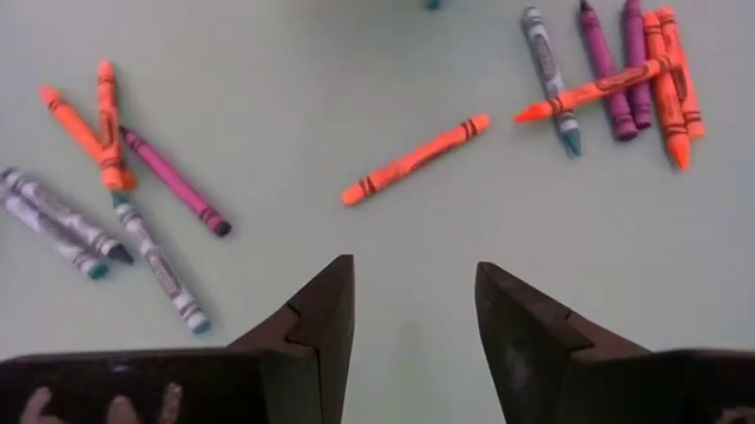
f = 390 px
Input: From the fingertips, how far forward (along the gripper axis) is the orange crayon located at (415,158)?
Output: 9.8 centimeters.
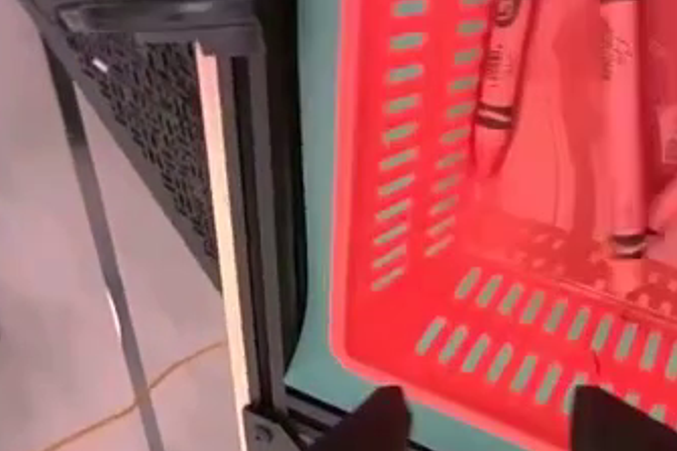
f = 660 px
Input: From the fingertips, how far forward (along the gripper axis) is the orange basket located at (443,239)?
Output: 10.3 centimeters.
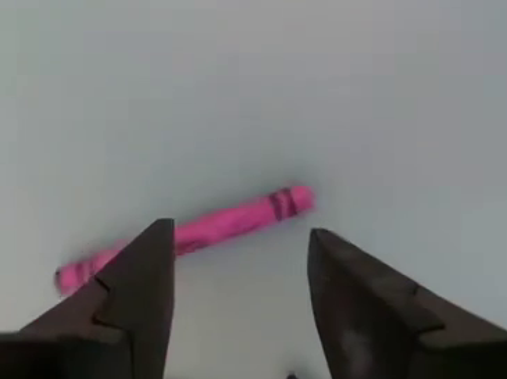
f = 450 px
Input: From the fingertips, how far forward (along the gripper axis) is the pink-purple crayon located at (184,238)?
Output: 1.4 centimeters.
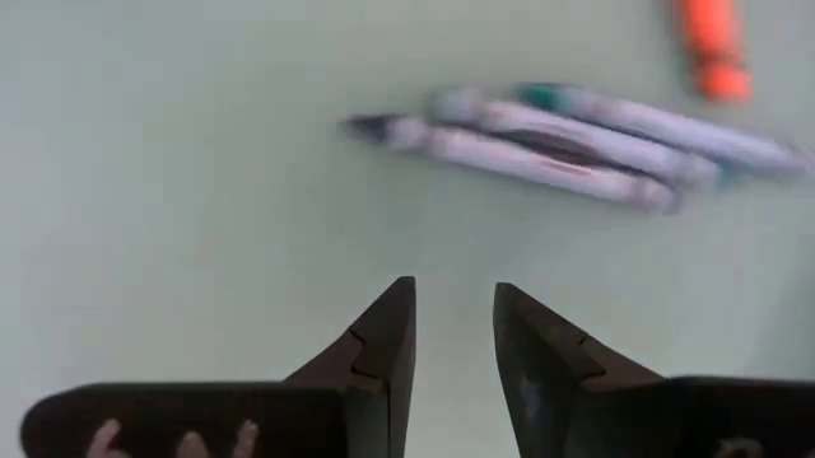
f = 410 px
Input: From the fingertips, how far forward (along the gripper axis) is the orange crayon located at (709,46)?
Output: 2.5 centimeters.
